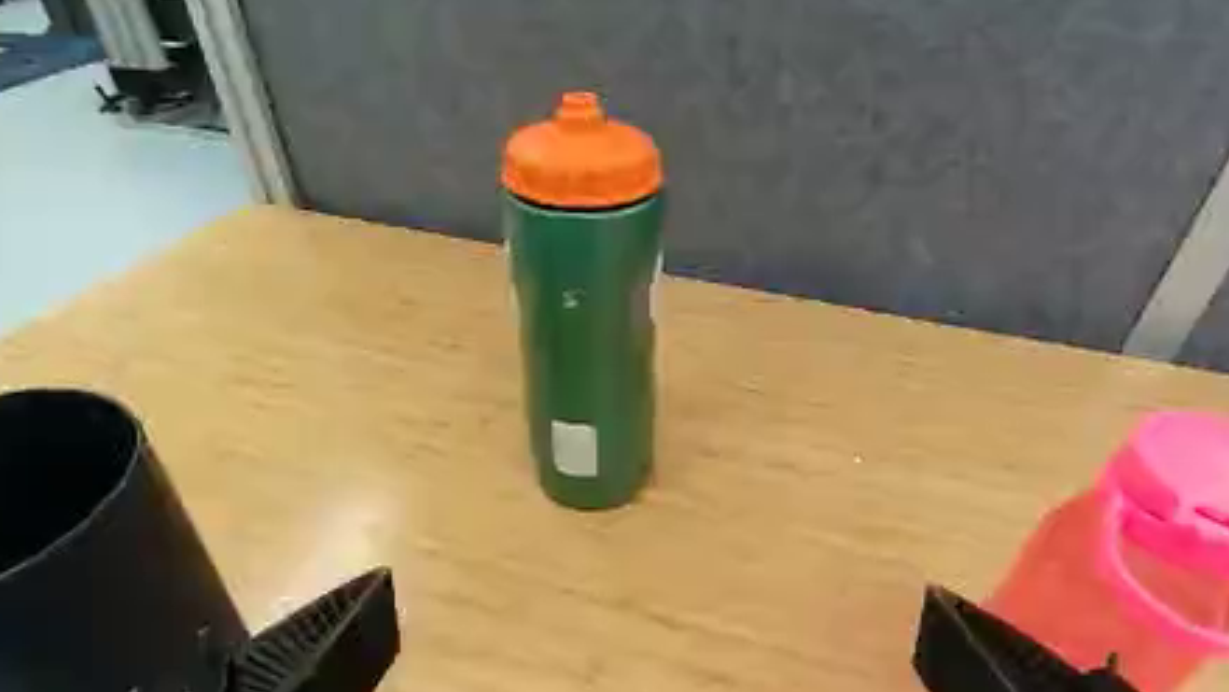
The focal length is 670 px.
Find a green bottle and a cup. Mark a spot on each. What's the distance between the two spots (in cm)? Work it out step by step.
Green bottle: pixel (589, 348), depth ≈ 32.6 cm
Cup: pixel (1, 584), depth ≈ 16.2 cm
Difference across the image ≈ 15.3 cm
Depth difference = 32.6 − 16.2 = 16.4 cm
Total distance = √(difference across the image² + depth difference²) = √(15.3² + 16.4²) = 22.4 cm
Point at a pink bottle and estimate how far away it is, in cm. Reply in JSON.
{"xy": [1138, 572], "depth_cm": 20.4}
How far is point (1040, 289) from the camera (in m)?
0.57
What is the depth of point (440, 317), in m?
0.56
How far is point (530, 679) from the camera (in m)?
0.33
